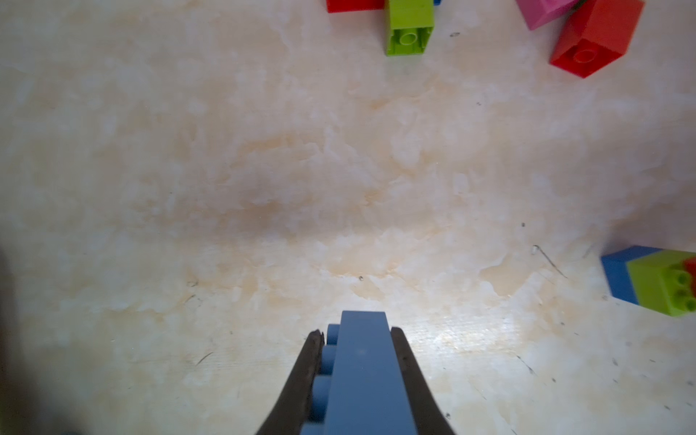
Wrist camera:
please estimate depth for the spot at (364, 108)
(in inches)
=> It's 8.0 in away.
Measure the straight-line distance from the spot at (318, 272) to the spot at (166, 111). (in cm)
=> Straight line: 18.1 cm.
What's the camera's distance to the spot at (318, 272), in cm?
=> Depth: 20.2 cm.
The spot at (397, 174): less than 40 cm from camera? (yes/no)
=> yes
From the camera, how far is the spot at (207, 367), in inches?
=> Depth: 8.0 in.
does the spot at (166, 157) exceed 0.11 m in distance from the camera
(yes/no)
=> yes
